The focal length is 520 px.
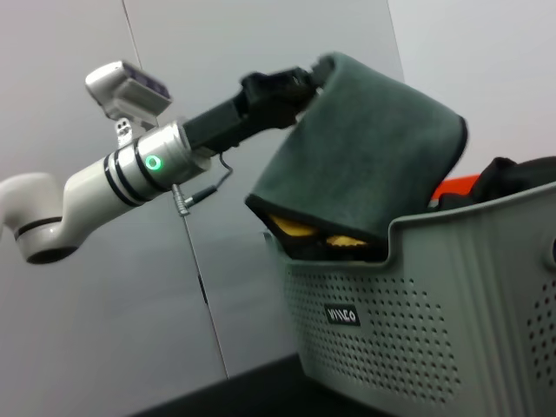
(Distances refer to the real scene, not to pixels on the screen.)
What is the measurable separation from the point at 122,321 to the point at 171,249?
0.116m

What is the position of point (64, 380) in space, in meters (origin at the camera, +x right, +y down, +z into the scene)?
(-0.287, 0.224, 0.696)

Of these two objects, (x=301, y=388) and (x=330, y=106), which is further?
(x=301, y=388)

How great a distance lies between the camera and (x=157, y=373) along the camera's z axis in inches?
28.80

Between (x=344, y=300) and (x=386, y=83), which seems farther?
(x=344, y=300)

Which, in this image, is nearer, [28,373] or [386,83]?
[386,83]

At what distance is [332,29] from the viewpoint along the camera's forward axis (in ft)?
2.645

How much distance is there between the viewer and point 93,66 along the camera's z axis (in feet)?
2.305

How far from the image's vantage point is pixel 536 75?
25.15 inches

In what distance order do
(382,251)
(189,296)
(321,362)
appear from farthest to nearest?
(189,296) → (321,362) → (382,251)

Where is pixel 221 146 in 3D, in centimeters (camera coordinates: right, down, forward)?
(-5.7, -5.8, 47.7)

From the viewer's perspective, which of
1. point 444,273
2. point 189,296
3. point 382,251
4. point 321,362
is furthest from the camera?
point 189,296

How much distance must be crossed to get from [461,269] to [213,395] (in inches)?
16.64

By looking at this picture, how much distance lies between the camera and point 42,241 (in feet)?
1.637

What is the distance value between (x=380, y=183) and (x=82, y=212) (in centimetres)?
27.3

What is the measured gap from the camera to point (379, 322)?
0.487m

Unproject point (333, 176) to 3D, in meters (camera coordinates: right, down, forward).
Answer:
(0.043, -0.029, 0.460)

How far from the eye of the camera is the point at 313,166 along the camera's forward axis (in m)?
0.462

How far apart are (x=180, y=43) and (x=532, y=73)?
46.0cm

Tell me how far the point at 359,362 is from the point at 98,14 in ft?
1.807

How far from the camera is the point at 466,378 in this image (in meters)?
0.427

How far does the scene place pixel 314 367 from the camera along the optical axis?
2.059 feet

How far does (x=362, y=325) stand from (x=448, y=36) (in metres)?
0.454
